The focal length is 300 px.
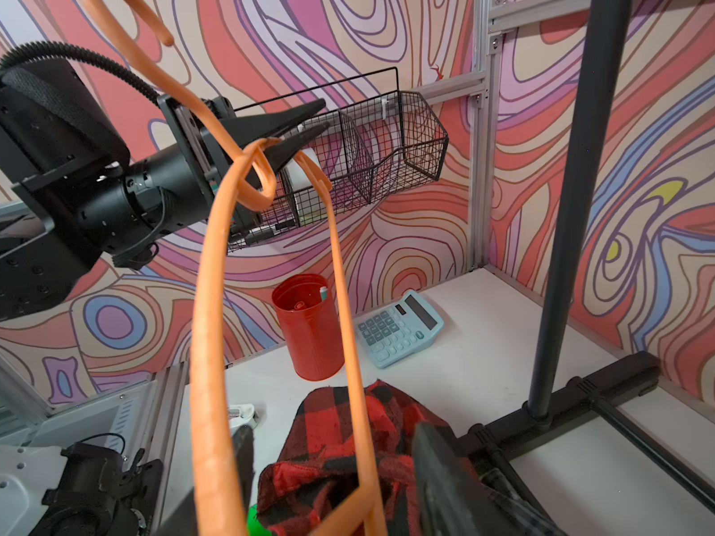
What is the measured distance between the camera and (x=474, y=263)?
2.569ft

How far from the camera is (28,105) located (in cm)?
16.9

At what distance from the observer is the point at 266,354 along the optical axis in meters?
0.61

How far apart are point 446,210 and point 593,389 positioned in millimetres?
412

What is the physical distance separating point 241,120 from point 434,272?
2.104ft

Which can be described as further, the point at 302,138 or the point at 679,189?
the point at 679,189

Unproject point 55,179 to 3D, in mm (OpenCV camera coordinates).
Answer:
(-204, -56, 188)

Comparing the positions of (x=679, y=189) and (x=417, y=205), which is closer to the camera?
(x=679, y=189)

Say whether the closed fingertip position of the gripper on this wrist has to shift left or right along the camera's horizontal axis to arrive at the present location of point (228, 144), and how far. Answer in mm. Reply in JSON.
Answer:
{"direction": "left", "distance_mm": 71}

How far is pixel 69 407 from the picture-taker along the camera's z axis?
0.58m

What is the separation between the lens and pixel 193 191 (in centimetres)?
21.7

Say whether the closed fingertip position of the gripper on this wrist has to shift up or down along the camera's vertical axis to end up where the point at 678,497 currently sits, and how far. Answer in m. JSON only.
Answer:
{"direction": "down", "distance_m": 0.181}

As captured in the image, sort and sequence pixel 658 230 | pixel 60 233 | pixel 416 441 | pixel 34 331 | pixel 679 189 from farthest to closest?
pixel 34 331
pixel 658 230
pixel 679 189
pixel 60 233
pixel 416 441

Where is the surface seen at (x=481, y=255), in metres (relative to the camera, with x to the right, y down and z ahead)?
(0.307, -0.030, 0.770)

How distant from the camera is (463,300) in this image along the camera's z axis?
0.66m

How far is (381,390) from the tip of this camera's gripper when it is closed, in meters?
0.26

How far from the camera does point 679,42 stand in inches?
14.65

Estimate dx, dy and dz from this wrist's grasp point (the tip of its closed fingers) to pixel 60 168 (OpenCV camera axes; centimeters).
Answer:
(-19.7, -11.3, 9.2)

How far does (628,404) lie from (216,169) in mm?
580

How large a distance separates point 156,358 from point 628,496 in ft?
2.55

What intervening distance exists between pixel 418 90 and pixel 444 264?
383 mm

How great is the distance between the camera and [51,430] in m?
0.54

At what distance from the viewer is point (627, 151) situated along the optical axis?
45.1 cm

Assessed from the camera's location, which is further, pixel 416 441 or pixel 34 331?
pixel 34 331

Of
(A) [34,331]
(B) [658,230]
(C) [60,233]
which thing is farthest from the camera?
(A) [34,331]

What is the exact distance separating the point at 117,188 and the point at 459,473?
0.27m

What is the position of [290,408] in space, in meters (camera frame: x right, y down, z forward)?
(-0.116, 0.223, 0.503)
